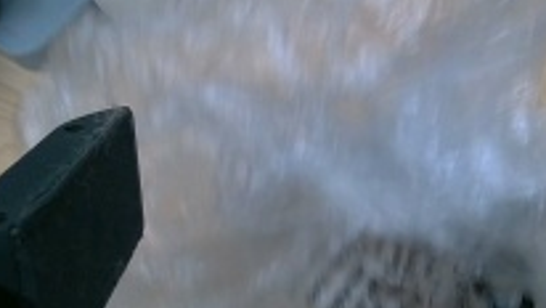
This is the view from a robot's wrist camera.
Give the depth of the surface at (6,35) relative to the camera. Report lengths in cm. About 21.7 cm.
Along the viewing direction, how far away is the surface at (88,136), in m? About 0.081 m.
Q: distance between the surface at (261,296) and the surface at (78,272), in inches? About 2.9 in.
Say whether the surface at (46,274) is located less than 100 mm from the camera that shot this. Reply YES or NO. YES.
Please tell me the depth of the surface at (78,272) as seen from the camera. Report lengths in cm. About 7.4 cm.
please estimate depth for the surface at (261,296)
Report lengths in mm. About 140 mm.
